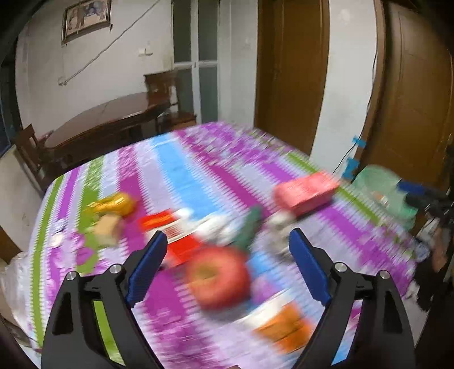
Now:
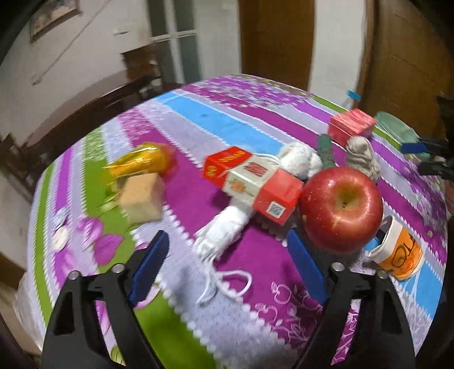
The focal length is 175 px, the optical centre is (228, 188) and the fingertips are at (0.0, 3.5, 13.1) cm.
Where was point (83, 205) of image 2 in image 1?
[76, 222]
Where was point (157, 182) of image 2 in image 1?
[118, 223]
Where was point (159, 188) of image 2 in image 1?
[119, 228]
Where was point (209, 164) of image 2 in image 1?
[141, 223]
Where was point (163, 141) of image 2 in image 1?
[137, 188]
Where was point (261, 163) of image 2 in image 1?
[179, 227]
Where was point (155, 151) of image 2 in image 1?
[122, 201]
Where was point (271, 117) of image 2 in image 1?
[228, 178]
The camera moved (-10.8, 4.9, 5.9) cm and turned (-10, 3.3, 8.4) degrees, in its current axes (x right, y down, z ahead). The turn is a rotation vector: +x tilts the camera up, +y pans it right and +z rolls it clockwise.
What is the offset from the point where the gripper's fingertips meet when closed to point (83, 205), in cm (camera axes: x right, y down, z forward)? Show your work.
Same point in image 1: (76, 222)
Lens distortion: too large to triangulate
Estimated depth ≈ 18.9 cm
Right of the camera ≈ -21.1 cm
Down from the camera ≈ 2.6 cm
From the fingertips = (right, down, depth) - fingertips = (-21.1, 2.6, 18.9) - (0.0, 3.5, 13.1) = (-21.1, -0.9, 5.8) cm
Is that point where the fingertips would close? no
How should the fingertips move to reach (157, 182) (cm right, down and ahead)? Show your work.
Same point in image 1: (118, 223)
Lens distortion: too large to triangulate
Estimated depth ≈ 17.6 cm
Right of the camera ≈ -7.6 cm
Down from the camera ≈ -0.6 cm
From the fingertips = (right, down, depth) - fingertips = (-7.6, -0.6, 17.6) - (0.0, 3.5, 13.1) = (-7.6, -4.1, 4.5) cm
Is that point where the fingertips would close? no
